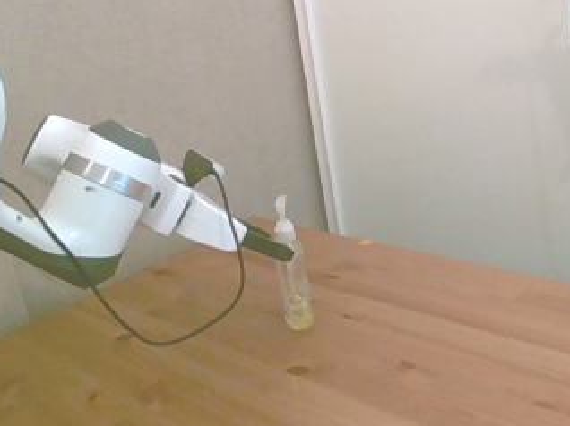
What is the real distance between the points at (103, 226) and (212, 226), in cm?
13.8
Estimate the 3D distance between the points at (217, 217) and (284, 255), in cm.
14.2
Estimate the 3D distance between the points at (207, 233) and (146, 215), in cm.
7.8
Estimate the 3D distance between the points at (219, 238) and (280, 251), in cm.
12.2
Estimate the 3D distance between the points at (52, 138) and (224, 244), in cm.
22.8
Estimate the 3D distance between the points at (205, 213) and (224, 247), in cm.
4.8
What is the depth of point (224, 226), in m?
0.845
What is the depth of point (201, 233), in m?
0.835
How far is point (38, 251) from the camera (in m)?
0.692
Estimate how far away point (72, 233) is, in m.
0.725
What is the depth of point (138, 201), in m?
0.766
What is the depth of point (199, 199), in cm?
83.9
